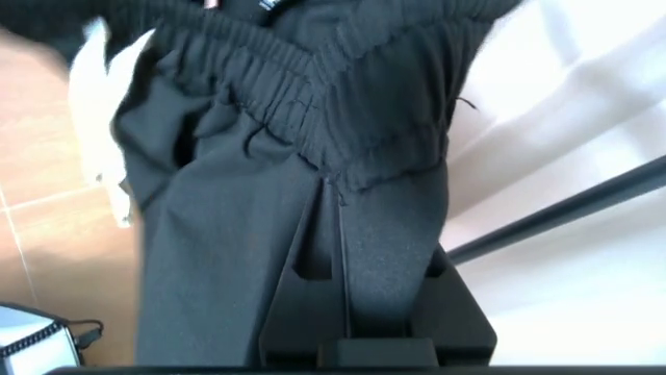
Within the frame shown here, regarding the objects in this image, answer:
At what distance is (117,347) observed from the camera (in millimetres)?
958

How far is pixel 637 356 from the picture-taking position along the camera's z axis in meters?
0.554

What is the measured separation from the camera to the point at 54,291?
0.954 m

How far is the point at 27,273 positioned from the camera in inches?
37.14

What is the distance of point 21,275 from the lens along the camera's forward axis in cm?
93.3

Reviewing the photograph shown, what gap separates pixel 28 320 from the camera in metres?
0.692

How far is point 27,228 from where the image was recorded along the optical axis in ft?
3.235

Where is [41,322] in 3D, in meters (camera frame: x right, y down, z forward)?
(-0.603, 0.278, 0.696)

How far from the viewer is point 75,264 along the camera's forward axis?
1.004 metres

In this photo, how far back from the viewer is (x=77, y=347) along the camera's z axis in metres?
0.730
